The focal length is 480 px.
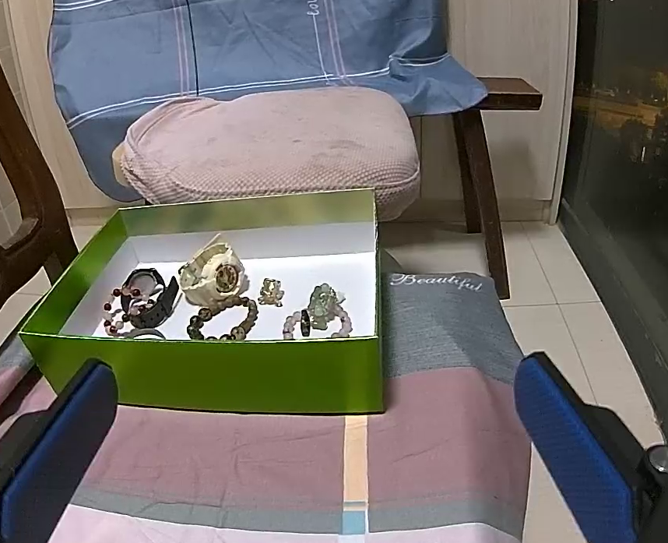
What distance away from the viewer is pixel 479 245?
4.056 feet

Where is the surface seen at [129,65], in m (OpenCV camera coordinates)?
(-0.466, -0.460, 0.949)

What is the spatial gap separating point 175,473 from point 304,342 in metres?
0.13

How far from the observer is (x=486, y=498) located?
25.6 cm

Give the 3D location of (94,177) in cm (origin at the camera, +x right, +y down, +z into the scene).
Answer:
(-55.4, -20.9, 99.7)

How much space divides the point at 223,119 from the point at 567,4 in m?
0.88

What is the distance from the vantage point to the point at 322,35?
0.98 metres

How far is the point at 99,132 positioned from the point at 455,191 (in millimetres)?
911

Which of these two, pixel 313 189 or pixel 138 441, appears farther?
pixel 313 189

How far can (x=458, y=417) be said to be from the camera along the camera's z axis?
30.6 centimetres

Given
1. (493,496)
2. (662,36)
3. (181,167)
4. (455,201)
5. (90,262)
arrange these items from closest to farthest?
1. (493,496)
2. (90,262)
3. (181,167)
4. (662,36)
5. (455,201)

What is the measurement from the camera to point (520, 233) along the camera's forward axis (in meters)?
1.27

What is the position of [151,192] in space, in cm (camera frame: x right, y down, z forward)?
(-21.7, -9.1, 53.7)

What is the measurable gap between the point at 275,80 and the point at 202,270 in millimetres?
708

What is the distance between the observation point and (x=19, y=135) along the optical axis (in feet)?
1.25

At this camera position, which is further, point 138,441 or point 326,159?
point 326,159

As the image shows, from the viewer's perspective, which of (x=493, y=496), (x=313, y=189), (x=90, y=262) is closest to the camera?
(x=493, y=496)

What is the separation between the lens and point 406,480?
276 mm

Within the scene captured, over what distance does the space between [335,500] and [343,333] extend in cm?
14.6

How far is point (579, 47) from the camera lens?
999mm

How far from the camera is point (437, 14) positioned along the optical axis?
94.4cm

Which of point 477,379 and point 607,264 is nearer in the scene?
point 477,379

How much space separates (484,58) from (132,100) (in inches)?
32.50
